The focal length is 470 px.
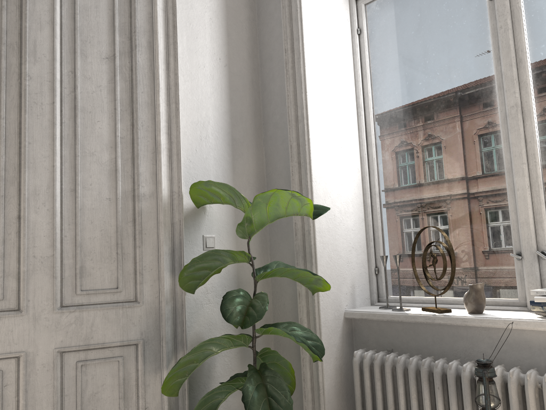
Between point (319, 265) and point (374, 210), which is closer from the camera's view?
point (319, 265)

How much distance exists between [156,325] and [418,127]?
175 centimetres

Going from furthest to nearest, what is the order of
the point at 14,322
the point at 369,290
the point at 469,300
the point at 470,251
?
the point at 369,290, the point at 470,251, the point at 469,300, the point at 14,322

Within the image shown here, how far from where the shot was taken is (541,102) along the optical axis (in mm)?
2217

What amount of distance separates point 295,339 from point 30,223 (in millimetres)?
1272

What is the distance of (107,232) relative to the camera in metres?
2.23

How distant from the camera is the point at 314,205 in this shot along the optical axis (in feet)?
6.76

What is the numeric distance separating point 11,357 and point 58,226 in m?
0.59

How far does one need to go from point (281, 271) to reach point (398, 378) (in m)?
0.75

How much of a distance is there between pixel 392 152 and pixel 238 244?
1.05 meters

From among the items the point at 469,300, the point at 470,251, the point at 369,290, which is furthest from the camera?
the point at 369,290

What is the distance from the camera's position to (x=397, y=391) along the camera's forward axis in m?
2.29

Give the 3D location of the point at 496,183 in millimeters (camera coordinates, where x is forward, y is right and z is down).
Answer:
(2350, 1109, -125)

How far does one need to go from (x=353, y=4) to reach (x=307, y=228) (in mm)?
1490

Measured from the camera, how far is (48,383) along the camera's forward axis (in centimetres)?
205

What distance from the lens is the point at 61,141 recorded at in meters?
2.20

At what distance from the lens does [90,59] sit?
90.4 inches

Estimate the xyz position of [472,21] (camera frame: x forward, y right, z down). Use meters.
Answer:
(2.47, 1.04, -0.98)

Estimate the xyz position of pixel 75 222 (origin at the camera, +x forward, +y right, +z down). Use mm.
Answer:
(2175, -906, 63)

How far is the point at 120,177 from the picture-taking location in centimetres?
227

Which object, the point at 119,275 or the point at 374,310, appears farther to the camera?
the point at 374,310

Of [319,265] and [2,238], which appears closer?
[2,238]

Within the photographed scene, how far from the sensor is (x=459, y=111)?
8.19 feet
